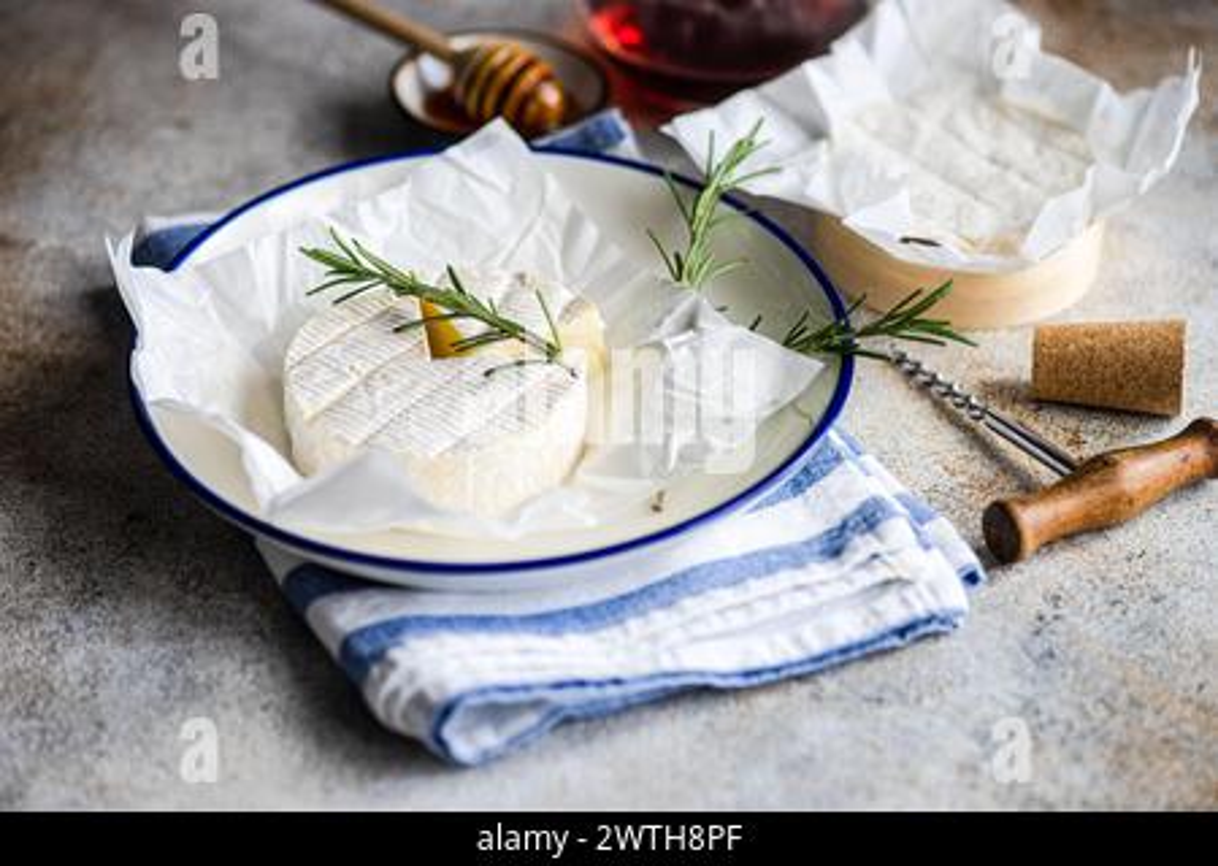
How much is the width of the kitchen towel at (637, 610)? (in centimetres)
18.7
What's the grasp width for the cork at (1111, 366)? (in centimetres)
2.6
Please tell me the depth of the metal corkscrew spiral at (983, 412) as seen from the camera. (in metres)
0.772
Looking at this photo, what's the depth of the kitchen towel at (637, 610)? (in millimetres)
695
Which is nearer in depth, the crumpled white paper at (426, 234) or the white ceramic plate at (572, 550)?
white ceramic plate
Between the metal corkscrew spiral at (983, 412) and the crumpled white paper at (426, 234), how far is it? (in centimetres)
18.8
